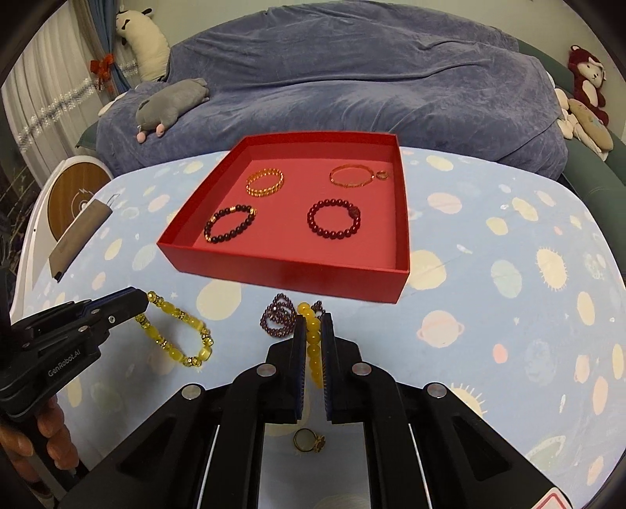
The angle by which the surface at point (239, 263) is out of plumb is 1°.
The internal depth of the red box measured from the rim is 49 mm.
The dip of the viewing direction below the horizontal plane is 51°.
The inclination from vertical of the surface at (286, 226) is 89°.
